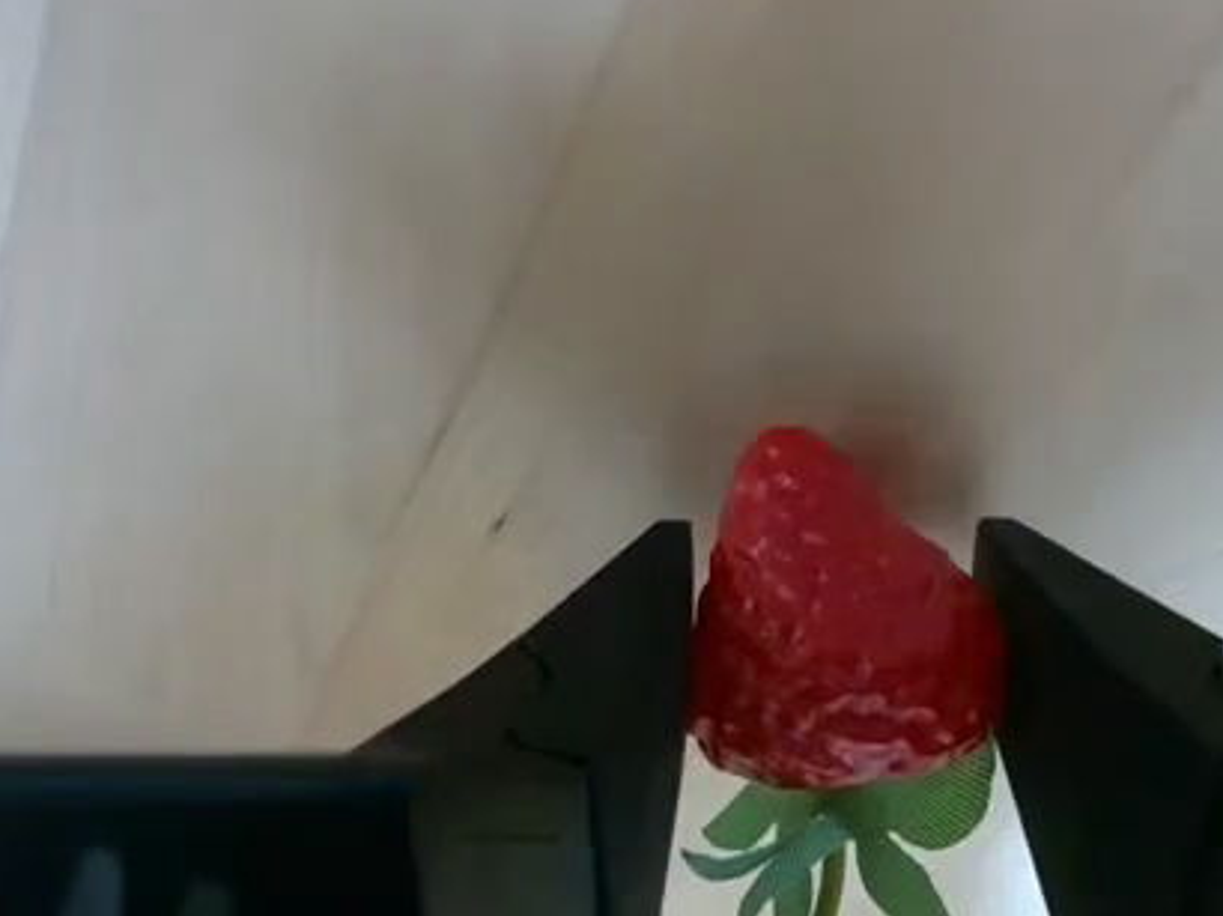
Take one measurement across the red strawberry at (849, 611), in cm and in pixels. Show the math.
Real size ≈ 3.0 cm
Edges: (842, 785), (855, 469)
Apparent size = √((855 - 842)² + (785 - 469)²) = 316 px
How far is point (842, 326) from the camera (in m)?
0.10
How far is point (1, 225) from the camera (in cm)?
8.9
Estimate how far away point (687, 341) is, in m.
0.10
